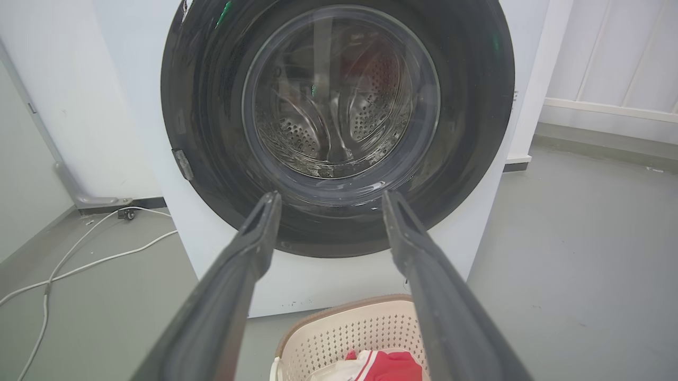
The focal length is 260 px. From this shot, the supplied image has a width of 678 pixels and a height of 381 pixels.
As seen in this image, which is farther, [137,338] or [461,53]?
[137,338]

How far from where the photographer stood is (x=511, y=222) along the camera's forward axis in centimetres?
92.2

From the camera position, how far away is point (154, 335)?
23.48 inches

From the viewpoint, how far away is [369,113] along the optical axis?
46.3 centimetres

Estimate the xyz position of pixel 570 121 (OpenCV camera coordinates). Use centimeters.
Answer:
(145.1, -38.7, 156.5)

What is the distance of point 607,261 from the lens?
2.429 feet

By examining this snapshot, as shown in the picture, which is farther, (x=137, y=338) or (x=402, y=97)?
(x=137, y=338)

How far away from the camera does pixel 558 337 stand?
1.860 feet

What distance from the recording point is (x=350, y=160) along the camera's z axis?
0.50 meters

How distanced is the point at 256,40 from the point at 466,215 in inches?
19.17

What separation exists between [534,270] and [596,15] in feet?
4.92

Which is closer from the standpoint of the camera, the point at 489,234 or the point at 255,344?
the point at 255,344

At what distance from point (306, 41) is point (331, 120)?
0.438ft

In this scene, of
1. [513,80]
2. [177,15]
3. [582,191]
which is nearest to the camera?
[177,15]

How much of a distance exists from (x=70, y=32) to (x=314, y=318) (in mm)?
1096

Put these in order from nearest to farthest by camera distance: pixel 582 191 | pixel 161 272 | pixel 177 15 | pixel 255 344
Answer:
pixel 177 15 < pixel 255 344 < pixel 161 272 < pixel 582 191

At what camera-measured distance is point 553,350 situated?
543mm

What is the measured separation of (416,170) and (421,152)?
0.104 feet

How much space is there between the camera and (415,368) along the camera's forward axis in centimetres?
46.5

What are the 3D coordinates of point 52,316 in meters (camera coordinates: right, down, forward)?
(-0.777, 0.365, 0.663)

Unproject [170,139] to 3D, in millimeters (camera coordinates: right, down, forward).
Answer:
(-232, -62, 361)

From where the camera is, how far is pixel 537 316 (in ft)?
2.01

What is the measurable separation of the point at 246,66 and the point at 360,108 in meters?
0.20
